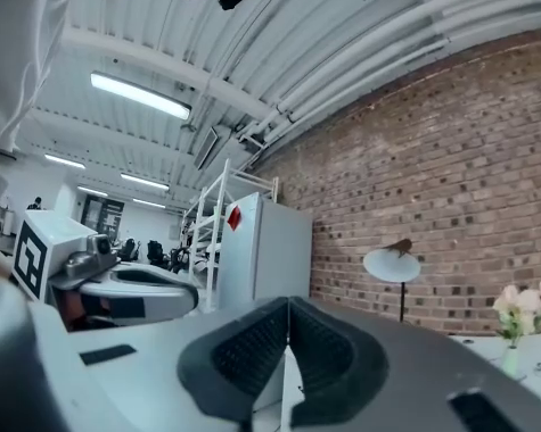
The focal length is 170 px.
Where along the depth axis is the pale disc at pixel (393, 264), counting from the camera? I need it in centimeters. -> It's 37 cm away.
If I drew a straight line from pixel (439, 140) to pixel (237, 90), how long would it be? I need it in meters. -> roughly 1.86 m
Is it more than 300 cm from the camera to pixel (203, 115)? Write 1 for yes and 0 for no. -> 0
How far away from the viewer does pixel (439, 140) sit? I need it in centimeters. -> 67 cm, roughly.
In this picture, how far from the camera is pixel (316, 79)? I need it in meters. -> 1.12 m from the camera.
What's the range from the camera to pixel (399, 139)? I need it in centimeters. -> Its depth is about 89 cm.
